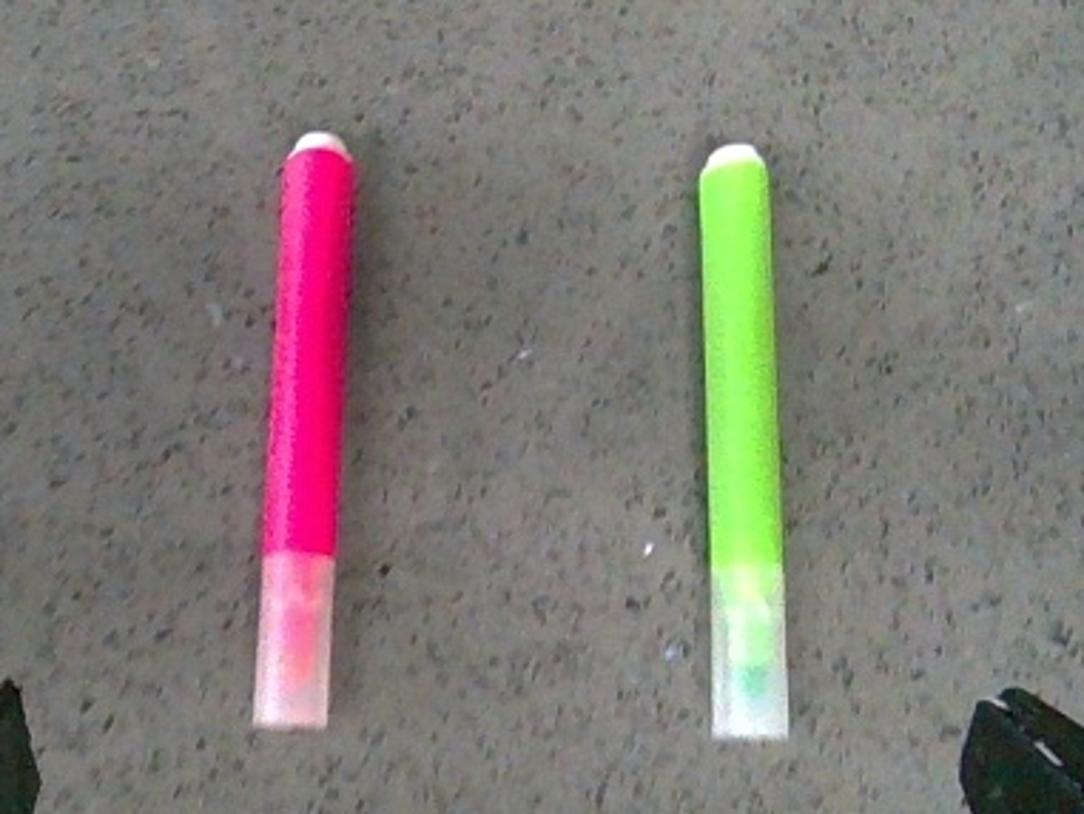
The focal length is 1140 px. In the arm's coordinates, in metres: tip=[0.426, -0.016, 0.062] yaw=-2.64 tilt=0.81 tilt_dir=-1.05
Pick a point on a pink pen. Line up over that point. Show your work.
Pink pen: at (320, 175)
Where the gripper would land: (432, 765)
Error right in the picture ≈ -0.026 m
Error up in the picture ≈ 0.124 m
Picture right, in the arm's axes = (cos(yaw), sin(yaw)) = (cos(-2.64), sin(-2.64)) = (-0.877, -0.481)
Picture up, in the arm's axes = (-sin(yaw), cos(yaw)) = (0.481, -0.877)
Move = error right × picture right + error up × picture up = -0.026 × (-0.877, -0.481) + 0.124 × (0.481, -0.877) = (0.082, -0.096) m
Goal = tip + move = (0.426, -0.016) + (0.082, -0.096) = (0.508, -0.112) m
Distance to move = √(0.082² + (-0.096)²) = 0.126 m
Lined up to begin with (within 0.02 m)? 0.126 ≥ 0.02, so no
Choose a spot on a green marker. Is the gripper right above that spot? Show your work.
Green marker: at (749, 695)
Where the gripper would land: (432, 765)
Error right in the picture ≈ 0.064 m
Error up in the picture ≈ 0.014 m
Picture right, in the arm's axes = (cos(yaw), sin(yaw)) = (cos(-2.64), sin(-2.64)) = (-0.877, -0.481)
Picture up, in the arm's axes = (-sin(yaw), cos(yaw)) = (0.481, -0.877)
Move = error right × picture right + error up × picture up = 0.064 × (-0.877, -0.481) + 0.014 × (0.481, -0.877) = (-0.049, -0.043) m
Goal = tip + move = (0.426, -0.016) + (-0.049, -0.043) = (0.377, -0.059) m
Distance to move = √((-0.049)² + (-0.043)²) = 0.065 m
Lined up (within 0.02 m)? 0.065 ≥ 0.02, so no
